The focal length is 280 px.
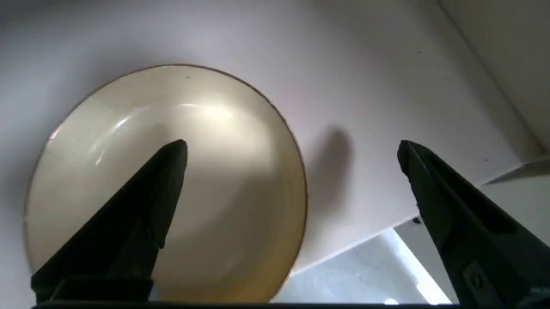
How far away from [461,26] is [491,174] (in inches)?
3.74

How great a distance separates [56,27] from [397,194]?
0.830 ft

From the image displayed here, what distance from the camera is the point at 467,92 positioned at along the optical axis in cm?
17.4

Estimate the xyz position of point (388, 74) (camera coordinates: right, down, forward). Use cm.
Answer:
(7.5, -5.2, 18.1)

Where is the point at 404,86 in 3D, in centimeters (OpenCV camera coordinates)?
(8.4, -4.3, 17.9)

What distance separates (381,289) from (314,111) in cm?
48.8

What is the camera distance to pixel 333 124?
0.591ft

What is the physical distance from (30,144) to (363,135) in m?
0.213

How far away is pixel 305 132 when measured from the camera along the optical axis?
7.11 inches

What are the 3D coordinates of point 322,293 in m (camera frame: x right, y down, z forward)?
(0.096, 0.271, 0.541)

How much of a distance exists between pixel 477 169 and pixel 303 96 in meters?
0.115

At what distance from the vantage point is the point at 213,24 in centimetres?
19.4

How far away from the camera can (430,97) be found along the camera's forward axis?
0.177 metres

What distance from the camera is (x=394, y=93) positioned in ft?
0.589

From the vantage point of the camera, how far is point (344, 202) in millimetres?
173

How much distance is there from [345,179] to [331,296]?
0.452 metres

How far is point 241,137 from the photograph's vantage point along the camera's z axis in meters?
0.179

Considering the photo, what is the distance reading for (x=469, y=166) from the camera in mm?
170
